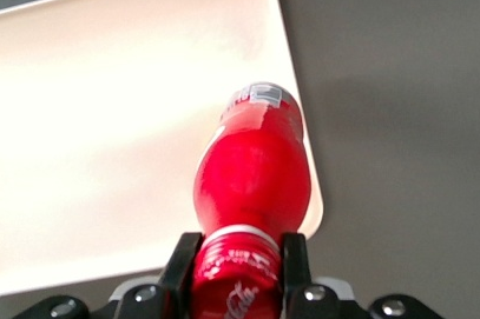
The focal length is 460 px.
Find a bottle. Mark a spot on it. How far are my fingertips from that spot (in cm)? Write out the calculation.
Where the fingertips would meet: pixel (236, 259), depth: about 15.5 cm
Bottle: pixel (252, 185), depth: about 16.0 cm
Ahead = object depth - fingertip depth = 16.0 - 15.5 = 0.5 cm
Right of the fingertips: about 0.6 cm
Down from the fingertips: about -2.4 cm
Total distance = sqrt(ahead^2 + right^2 + down^2) = sqrt(0.5^2 + 0.6^2 + (-2.4)^2) = 2.5 cm
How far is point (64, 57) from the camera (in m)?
0.413
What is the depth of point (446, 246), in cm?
42.0
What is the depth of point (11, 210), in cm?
44.1
